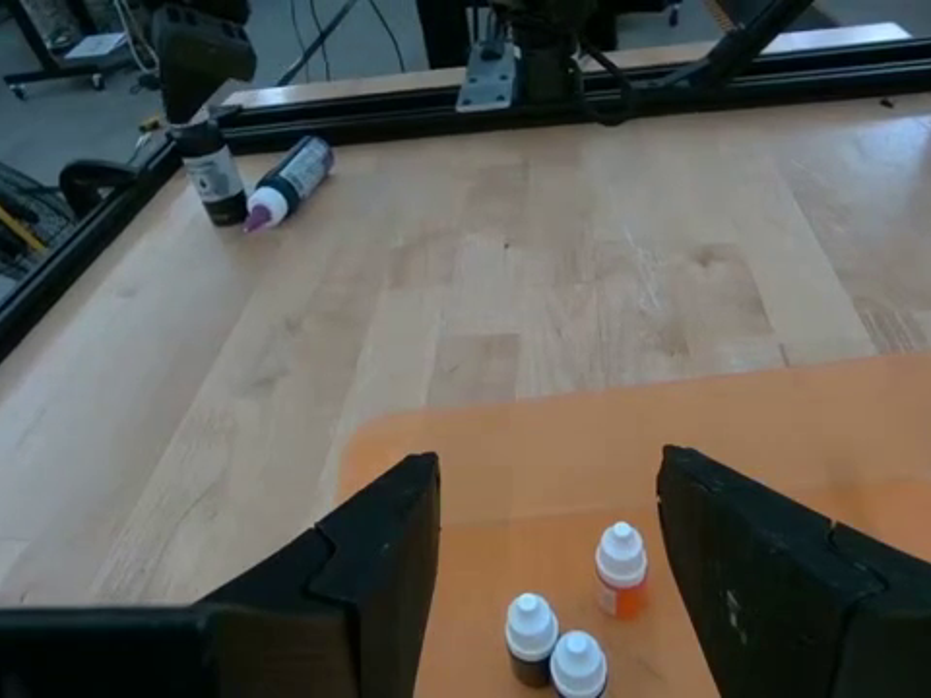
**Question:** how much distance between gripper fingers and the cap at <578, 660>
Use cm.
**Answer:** Looks like 11.4 cm.

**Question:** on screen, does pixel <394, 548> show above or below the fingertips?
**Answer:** Pixel <394, 548> appears below the fingertips in the photo.

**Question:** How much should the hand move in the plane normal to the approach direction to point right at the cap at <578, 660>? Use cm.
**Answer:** You'd move 1.8 cm right and 9.9 cm down.

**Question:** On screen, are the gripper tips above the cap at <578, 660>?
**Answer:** Yes.

